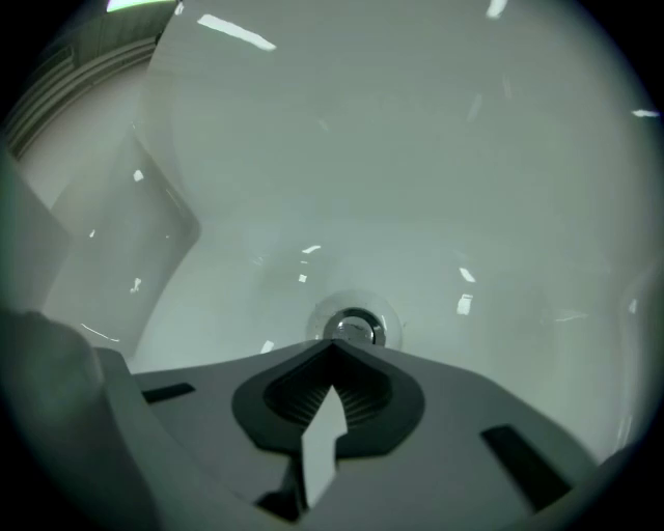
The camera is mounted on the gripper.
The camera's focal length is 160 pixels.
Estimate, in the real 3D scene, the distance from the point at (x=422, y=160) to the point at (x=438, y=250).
165 mm
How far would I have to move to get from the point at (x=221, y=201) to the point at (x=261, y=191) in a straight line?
118 mm
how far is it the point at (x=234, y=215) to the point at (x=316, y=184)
198 mm
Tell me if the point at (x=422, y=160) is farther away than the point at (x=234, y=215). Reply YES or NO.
NO
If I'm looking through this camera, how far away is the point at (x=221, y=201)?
318 mm
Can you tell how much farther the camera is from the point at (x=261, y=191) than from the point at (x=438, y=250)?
54 mm
